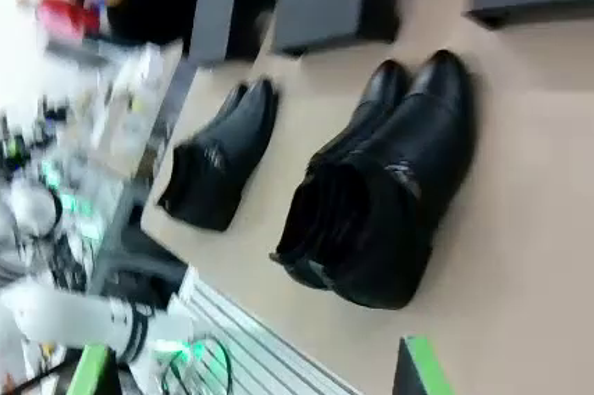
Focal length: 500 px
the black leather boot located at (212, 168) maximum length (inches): 10
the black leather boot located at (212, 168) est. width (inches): 4
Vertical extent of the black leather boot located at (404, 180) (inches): 4
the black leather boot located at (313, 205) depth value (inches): 20
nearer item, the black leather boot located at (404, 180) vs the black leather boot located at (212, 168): black leather boot located at (404, 180)
